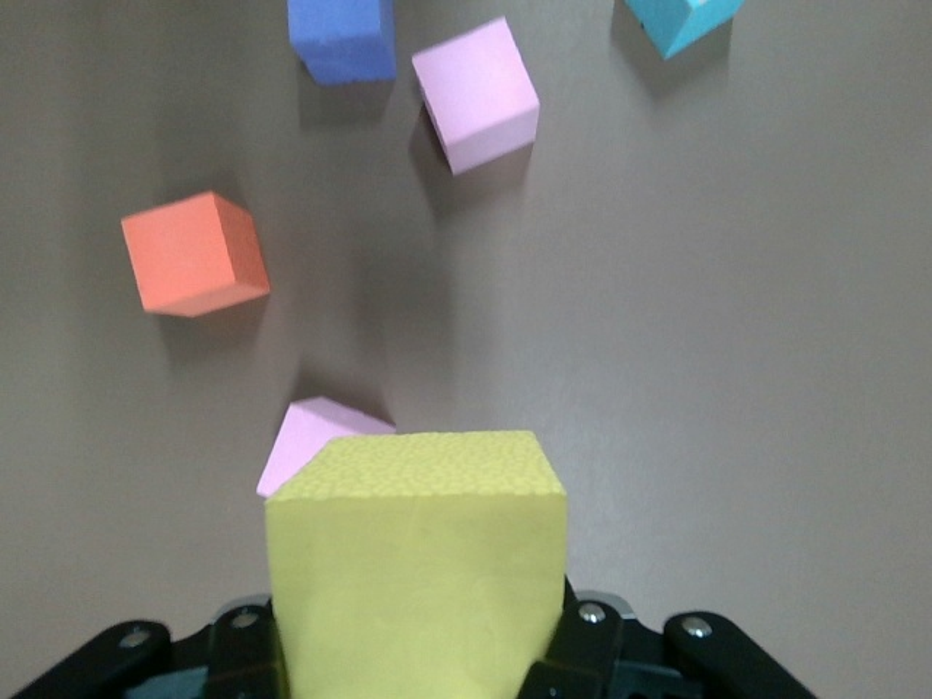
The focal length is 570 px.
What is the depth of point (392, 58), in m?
0.387
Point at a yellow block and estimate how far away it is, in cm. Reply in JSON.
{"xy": [418, 545], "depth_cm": 11.4}
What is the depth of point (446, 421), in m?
0.400
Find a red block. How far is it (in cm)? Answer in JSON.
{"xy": [195, 255], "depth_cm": 34.6}
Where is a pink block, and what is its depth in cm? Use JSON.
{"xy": [481, 98], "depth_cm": 34.2}
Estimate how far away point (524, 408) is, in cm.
39.8
